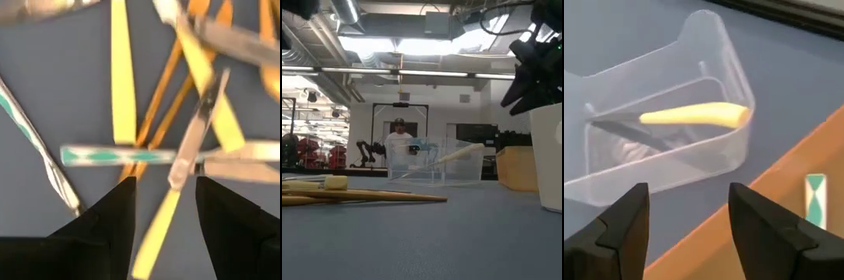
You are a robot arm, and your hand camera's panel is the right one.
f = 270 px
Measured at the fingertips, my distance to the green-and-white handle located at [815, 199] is 0.154 m.
